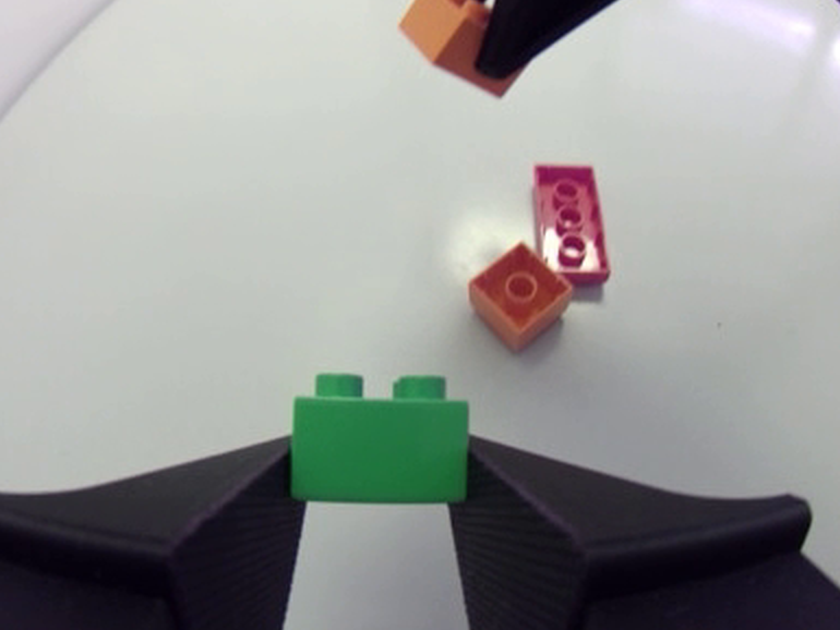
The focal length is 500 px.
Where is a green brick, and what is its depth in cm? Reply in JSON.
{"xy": [380, 441], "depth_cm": 9.8}
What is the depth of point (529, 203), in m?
0.237
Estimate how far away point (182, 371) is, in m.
0.234
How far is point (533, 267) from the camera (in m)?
0.201
